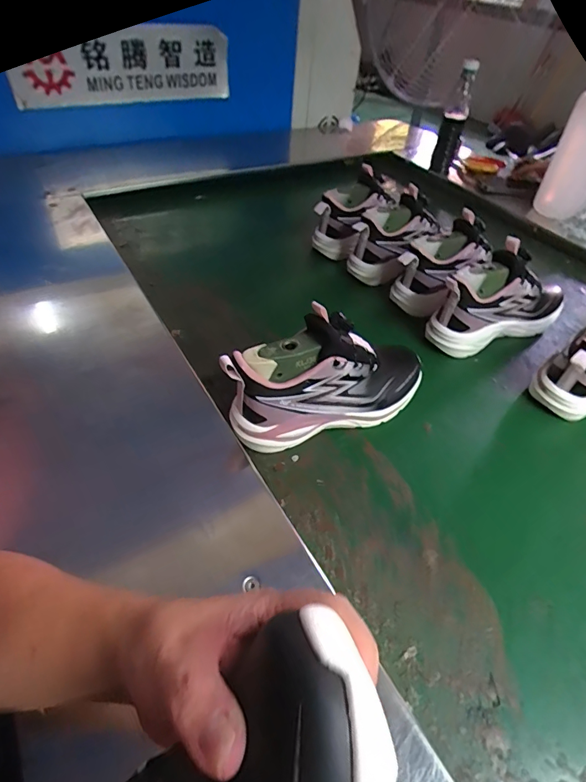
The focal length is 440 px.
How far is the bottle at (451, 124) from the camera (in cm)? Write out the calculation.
Edge pixels: (473, 58), (438, 174)
Real size ~ 28.1 cm
Size in the image = sqrt((473 - 438)**2 + (174 - 58)**2) = 121 px
Distance = focal length * real size / size in the image = 440 * 28.1 / 121 = 102.2 cm
